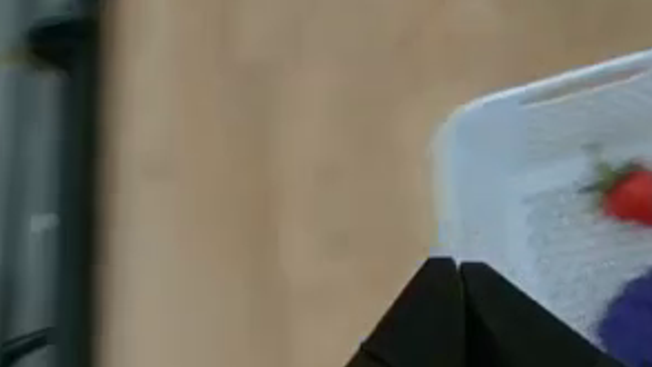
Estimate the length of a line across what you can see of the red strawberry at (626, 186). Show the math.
Actual span ≈ 2.8 cm
Edges: (626, 165), (626, 221)
Apparent span = 221 - 165 = 56 px
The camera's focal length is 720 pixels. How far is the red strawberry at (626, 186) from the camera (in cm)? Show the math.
Distance from the camera = focal length · actual span / apparent span = 720 · 2.8 / 56 = 36.0 cm
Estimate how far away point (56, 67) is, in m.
0.597
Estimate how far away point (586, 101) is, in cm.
34.3
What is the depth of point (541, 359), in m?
0.074
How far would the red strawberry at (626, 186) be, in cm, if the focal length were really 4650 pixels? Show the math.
Distance from the camera = focal length · actual span / apparent span = 4650 · 2.8 / 56 = 232.5 cm
